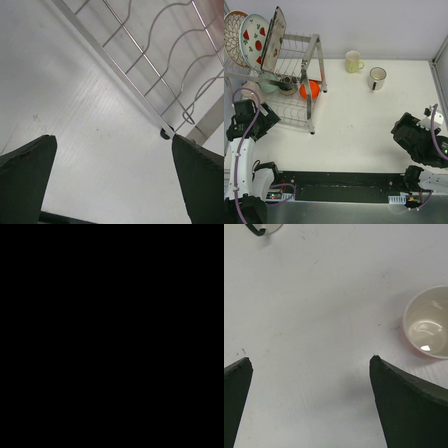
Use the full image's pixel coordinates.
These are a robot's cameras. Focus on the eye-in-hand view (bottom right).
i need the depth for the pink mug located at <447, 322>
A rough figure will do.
The camera is separated from the pink mug located at <447, 322> by 0.28 metres.
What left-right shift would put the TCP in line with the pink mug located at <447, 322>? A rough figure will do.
The lateral move that lines the hand up with the pink mug located at <447, 322> is 0.19 metres to the right.
